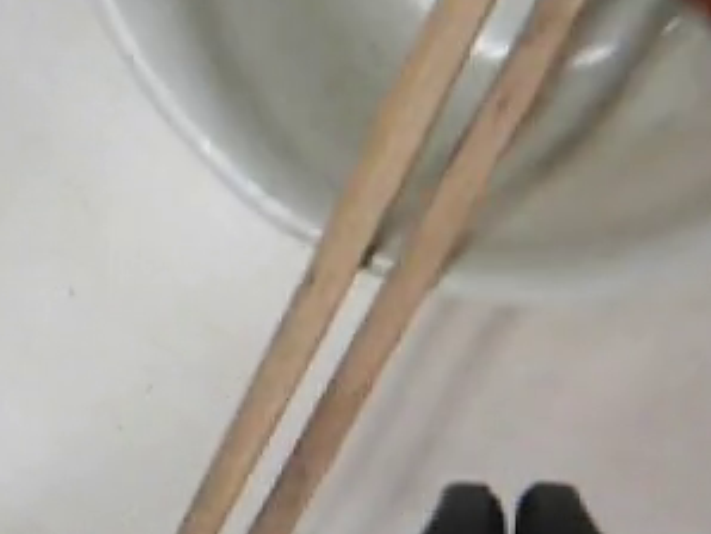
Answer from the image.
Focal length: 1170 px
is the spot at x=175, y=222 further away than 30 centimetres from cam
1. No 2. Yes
1.
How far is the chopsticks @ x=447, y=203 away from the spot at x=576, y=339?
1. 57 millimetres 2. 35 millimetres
1.
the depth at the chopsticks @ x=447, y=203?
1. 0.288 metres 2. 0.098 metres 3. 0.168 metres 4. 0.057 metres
3.
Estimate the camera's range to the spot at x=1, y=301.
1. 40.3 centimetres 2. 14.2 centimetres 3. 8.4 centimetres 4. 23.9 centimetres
4.
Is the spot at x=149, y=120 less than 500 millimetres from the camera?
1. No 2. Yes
2.
